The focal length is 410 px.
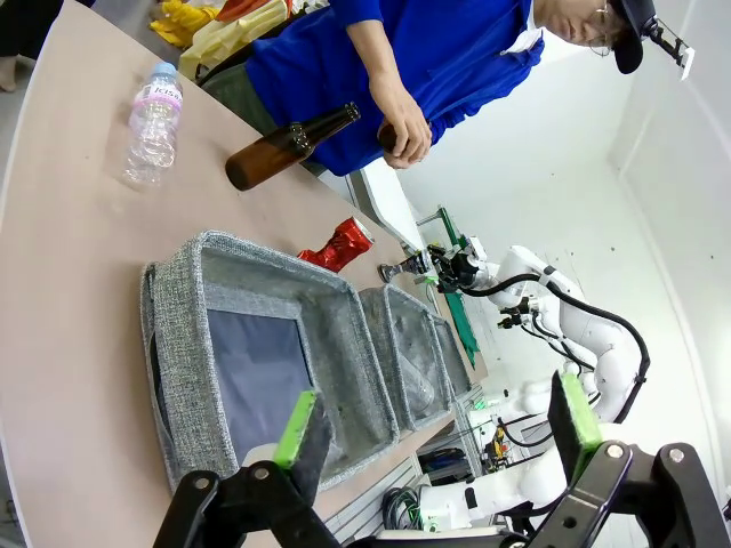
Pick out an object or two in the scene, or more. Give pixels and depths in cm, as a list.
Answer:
- red can [339,242]: 57.1 cm

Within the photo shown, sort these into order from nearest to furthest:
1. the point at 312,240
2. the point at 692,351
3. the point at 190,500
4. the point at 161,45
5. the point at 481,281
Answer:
the point at 190,500 < the point at 312,240 < the point at 481,281 < the point at 161,45 < the point at 692,351

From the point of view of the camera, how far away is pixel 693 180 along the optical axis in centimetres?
204.2

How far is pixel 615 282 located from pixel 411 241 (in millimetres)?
2499

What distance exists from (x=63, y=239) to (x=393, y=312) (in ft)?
1.969

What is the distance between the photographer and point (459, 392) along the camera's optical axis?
1119 millimetres

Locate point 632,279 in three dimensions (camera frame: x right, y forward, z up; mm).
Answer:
(2327, 3109, 14)

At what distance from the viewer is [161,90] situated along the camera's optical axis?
36.0 centimetres

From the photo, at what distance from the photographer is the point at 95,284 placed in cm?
27.7

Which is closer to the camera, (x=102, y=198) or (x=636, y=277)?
(x=102, y=198)

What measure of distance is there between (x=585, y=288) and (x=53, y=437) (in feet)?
12.285

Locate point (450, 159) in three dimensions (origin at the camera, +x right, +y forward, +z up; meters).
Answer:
(0.606, 2.848, 0.872)

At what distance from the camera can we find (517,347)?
3.504 m

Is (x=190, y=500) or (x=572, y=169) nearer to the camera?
(x=190, y=500)

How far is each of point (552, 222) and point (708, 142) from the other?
1821 millimetres

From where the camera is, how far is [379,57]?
58.9 centimetres

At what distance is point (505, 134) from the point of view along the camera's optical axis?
265.8cm

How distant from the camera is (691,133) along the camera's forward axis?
72.23 inches
